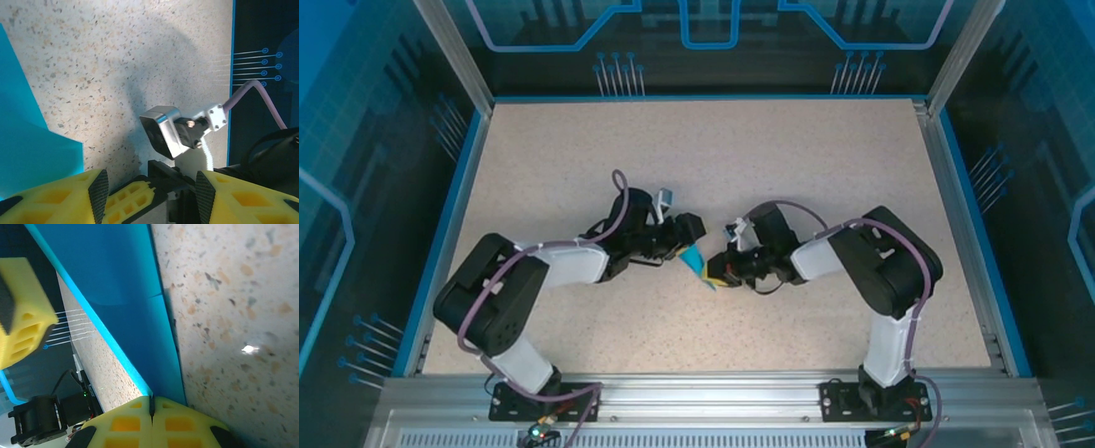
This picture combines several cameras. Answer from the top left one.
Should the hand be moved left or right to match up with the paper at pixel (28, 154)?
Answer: left
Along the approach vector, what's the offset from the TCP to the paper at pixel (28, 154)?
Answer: about 0.020 m
